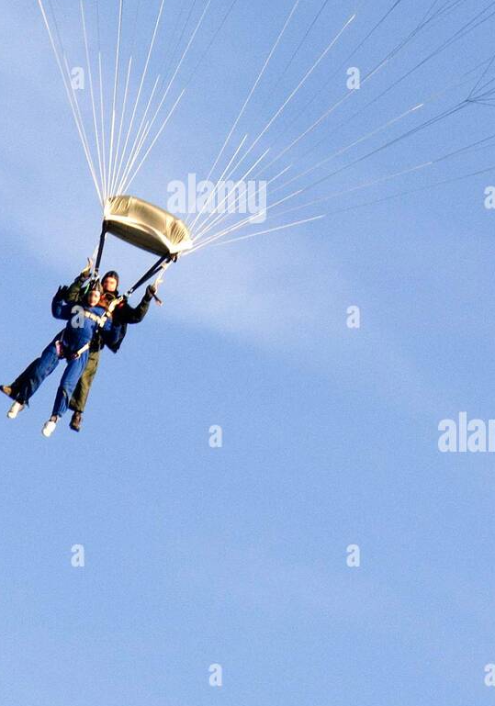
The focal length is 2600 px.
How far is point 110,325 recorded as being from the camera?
2465 cm

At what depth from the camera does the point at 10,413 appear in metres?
24.3

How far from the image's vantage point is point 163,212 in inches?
987

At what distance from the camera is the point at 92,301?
80.5 ft

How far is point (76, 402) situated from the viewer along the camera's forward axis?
24.7 m

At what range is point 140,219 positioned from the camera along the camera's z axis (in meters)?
25.0

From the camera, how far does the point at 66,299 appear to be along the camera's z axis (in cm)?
2458

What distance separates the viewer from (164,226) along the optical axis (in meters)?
25.0

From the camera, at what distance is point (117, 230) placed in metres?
25.1
